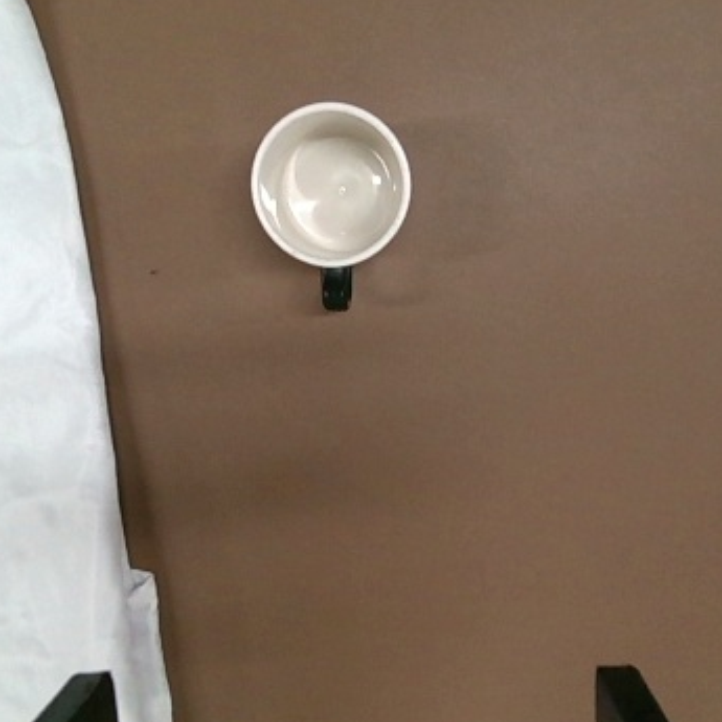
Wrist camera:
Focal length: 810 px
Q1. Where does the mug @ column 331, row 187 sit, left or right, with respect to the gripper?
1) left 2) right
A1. 1) left

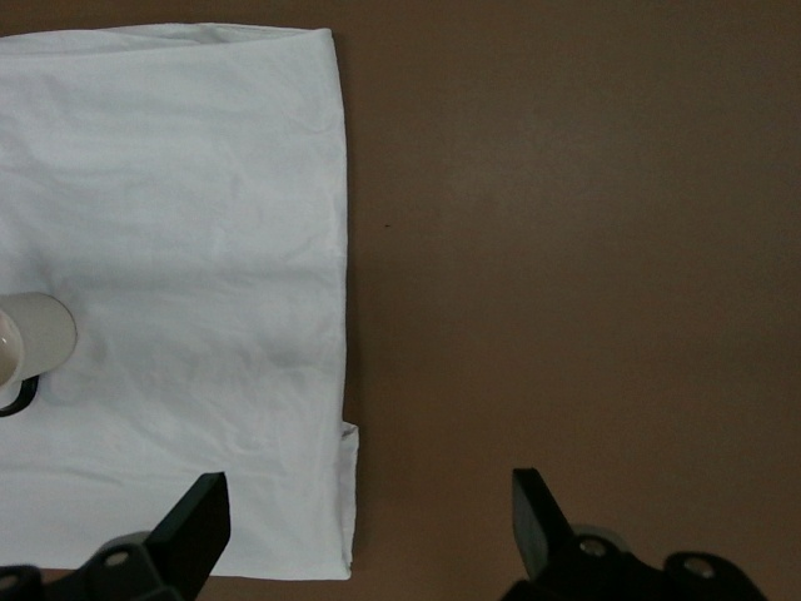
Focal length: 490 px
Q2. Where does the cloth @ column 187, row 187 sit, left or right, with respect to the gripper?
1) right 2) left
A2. 2) left

